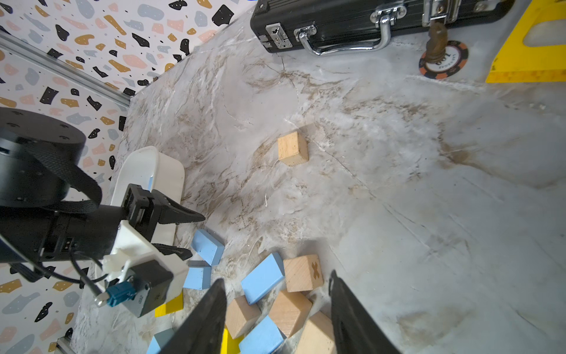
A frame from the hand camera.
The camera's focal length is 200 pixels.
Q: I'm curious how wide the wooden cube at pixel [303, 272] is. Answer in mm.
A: I'd say 39mm.
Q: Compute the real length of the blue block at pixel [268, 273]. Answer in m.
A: I'd say 0.06m.
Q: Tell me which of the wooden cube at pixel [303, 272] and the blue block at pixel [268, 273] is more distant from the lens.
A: The blue block is further.
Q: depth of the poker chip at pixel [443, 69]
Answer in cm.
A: Maybe 20cm.
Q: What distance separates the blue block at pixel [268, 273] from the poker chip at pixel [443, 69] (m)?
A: Roughly 0.28m.
